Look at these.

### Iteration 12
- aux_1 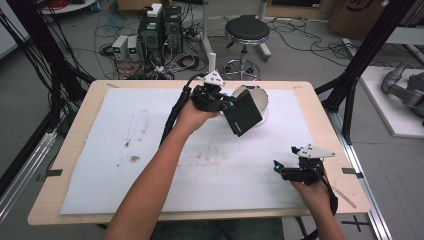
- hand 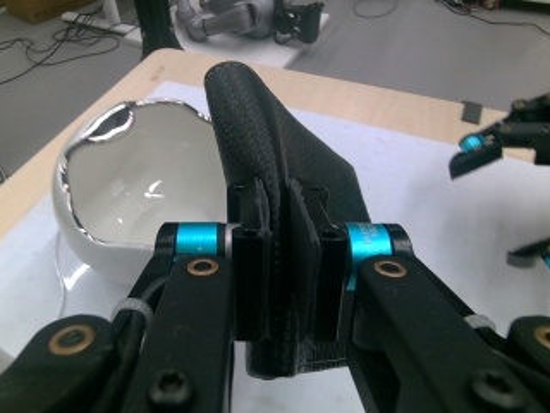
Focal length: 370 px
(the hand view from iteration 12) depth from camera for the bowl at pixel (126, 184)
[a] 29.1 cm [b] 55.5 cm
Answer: [a] 29.1 cm

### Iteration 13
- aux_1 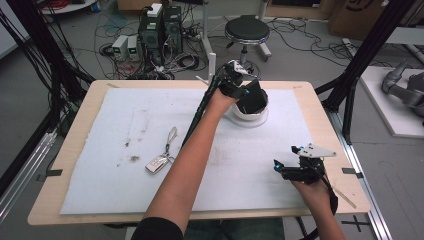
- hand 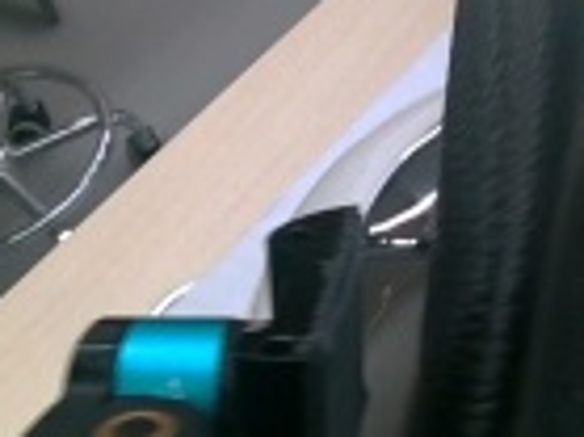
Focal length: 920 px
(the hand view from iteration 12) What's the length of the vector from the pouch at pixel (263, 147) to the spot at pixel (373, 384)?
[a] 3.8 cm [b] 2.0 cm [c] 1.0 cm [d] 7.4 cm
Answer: [d] 7.4 cm
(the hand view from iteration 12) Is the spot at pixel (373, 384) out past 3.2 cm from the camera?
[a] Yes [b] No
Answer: [a] Yes
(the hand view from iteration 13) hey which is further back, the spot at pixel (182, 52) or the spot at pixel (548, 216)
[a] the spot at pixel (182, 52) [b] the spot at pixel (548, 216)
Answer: [a] the spot at pixel (182, 52)
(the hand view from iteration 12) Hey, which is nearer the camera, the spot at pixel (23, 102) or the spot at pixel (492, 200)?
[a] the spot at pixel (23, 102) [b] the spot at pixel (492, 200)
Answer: [b] the spot at pixel (492, 200)
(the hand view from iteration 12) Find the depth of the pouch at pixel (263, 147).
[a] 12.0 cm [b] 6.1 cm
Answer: [a] 12.0 cm
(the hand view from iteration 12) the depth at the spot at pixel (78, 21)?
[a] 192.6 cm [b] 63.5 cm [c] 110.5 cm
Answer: [a] 192.6 cm
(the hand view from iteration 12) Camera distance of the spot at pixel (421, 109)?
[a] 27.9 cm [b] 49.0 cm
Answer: [b] 49.0 cm
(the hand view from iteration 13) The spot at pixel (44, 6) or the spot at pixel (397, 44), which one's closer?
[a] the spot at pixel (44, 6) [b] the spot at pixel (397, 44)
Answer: [b] the spot at pixel (397, 44)
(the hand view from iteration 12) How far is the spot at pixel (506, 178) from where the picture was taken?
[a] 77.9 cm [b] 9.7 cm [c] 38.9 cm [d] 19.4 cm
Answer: [c] 38.9 cm
